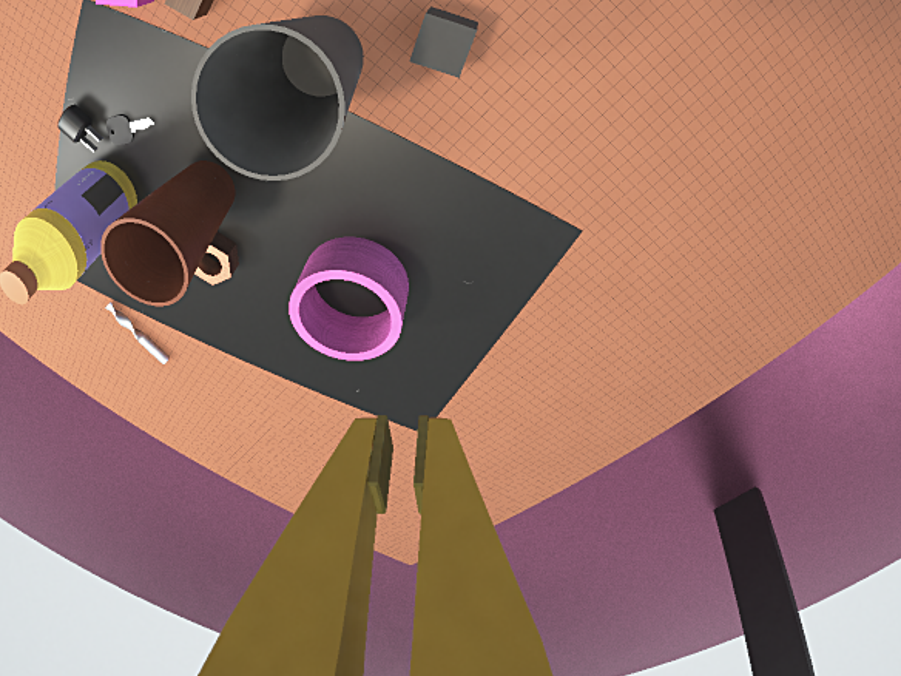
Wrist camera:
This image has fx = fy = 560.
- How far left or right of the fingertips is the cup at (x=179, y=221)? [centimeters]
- 18.0 centimeters left.
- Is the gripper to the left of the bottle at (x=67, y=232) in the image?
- No.
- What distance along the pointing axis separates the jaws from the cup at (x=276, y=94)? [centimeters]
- 28.7 centimeters.
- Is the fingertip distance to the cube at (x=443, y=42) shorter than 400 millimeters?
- Yes.
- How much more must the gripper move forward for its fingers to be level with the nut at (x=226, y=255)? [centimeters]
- 29.7 centimeters.
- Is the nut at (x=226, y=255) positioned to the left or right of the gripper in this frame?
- Left.
